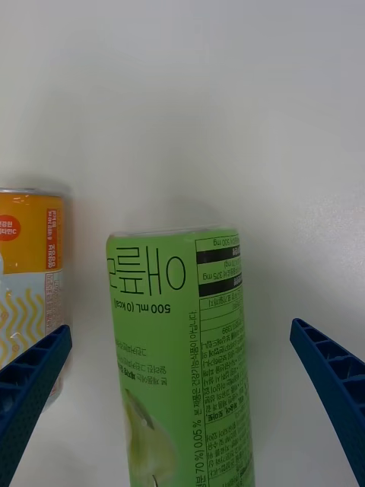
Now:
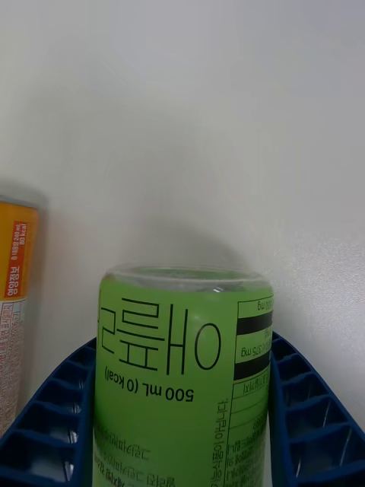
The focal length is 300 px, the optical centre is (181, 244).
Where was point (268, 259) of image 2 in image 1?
[255, 224]
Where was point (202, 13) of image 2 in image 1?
[185, 8]
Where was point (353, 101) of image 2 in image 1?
[322, 77]
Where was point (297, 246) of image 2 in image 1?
[279, 211]
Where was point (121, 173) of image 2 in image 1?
[127, 161]
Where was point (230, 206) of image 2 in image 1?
[220, 181]
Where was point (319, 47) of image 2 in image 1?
[290, 30]
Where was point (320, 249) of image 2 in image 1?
[298, 211]
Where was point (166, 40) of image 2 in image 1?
[155, 38]
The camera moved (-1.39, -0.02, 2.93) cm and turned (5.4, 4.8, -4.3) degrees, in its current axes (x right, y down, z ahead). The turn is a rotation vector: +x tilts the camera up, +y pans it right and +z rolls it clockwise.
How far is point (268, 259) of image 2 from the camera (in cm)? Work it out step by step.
Match in image 1: (255, 224)
Lens distortion: small
With the camera's turn undone = (255, 224) rotated by (-5.4, -4.8, 4.3) degrees = (229, 257)
Disparity in x = 229 − 268 = -39 px
Pixels from centre = 229 − 181 = 48 px
Depth = (focal length × move right − pixels from centre × move ahead) ÷ disparity = (300 × (-1.39) − 48 × 2.93) ÷ (-39) = (-417 − 140.64) ÷ (-39) = -557.64 ÷ (-39) = 14.3 cm
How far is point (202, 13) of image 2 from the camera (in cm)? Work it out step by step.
Match in image 1: (185, 8)
Lens distortion: small
With the camera's turn undone = (185, 8) rotated by (-5.4, -4.8, 4.3) degrees = (176, 51)
Disparity in y = 51 − 13 = 38 px
Pixels from centre = 51 − 244 = -193 px
Depth = (focal length × move down − pixels from centre × move ahead) ÷ disparity = (300 × (-0.02) − (-193) × 2.93) ÷ 38 = (-6 − (-565.49)) ÷ 38 = 559.49 ÷ 38 = 14.7 cm
